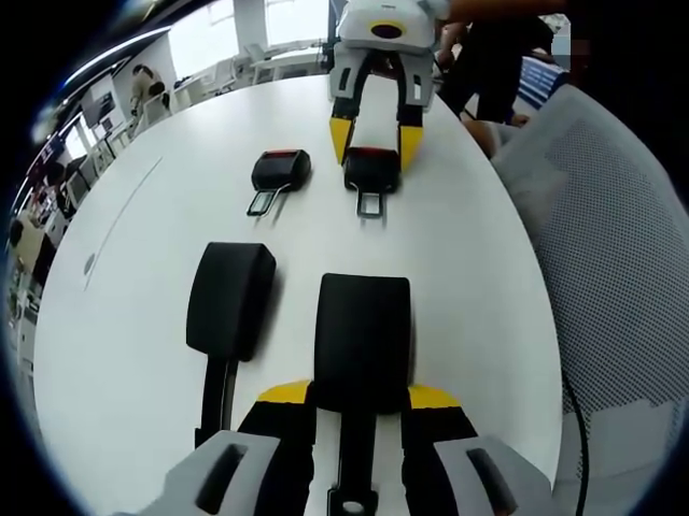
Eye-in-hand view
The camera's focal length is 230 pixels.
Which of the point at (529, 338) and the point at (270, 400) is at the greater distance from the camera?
The more distant is the point at (529, 338).
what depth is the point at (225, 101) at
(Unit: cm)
Depth: 40.9 cm.
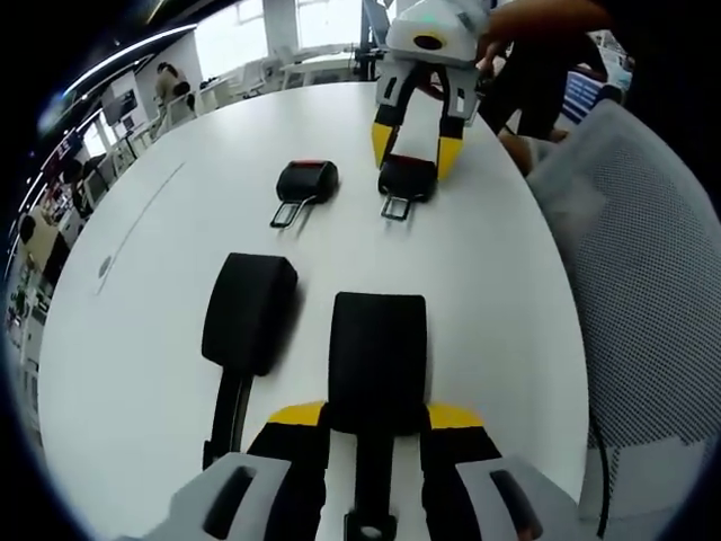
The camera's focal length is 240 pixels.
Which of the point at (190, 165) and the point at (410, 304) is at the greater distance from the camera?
The more distant is the point at (190, 165).
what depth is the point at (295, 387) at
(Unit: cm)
Depth: 13.4 cm.
